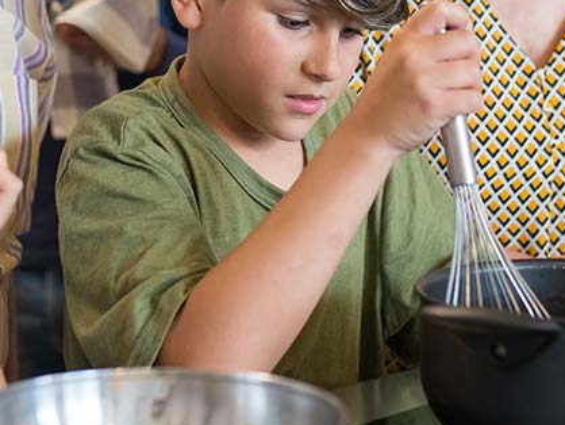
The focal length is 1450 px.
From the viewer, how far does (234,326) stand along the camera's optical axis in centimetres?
106

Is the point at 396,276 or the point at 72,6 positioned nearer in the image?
the point at 396,276

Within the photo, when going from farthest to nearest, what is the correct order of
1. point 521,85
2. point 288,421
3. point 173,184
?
point 521,85
point 173,184
point 288,421

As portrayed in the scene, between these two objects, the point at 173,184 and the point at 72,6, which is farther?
the point at 72,6

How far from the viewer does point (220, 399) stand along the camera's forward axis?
704mm

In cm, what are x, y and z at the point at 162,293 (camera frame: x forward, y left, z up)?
(110, 9, -6)

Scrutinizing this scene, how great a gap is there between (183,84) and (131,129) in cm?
10

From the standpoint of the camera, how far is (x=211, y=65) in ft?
4.15

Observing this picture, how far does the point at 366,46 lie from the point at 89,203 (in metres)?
0.46

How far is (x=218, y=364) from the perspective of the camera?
1064 mm

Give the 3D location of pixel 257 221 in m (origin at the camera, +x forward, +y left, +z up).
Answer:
(1.28, 0.02, -0.01)

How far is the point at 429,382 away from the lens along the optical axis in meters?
0.90

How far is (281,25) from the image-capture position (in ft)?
3.99

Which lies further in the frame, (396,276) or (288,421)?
(396,276)

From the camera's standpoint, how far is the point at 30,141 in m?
1.47

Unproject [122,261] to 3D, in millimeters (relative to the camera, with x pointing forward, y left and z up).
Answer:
(1152, 127, -39)

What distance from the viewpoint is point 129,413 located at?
2.33 feet

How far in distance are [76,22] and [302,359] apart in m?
0.57

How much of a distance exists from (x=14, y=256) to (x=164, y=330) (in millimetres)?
394

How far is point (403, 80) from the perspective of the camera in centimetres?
98

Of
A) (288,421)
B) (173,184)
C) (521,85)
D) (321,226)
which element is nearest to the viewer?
(288,421)

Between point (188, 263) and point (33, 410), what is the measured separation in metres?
0.46

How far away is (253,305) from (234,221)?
0.72ft
